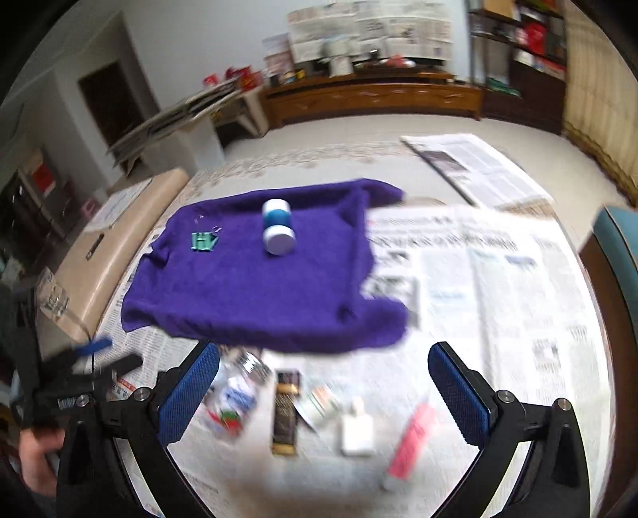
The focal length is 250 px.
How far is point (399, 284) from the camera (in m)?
0.247
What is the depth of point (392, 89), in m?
1.466
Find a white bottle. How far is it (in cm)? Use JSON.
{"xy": [357, 428], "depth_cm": 15.2}
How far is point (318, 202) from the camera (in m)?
0.334
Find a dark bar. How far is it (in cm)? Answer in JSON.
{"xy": [286, 410], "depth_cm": 18.3}
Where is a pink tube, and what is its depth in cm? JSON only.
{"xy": [410, 442], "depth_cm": 14.7}
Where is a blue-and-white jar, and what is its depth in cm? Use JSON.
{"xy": [278, 226], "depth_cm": 28.1}
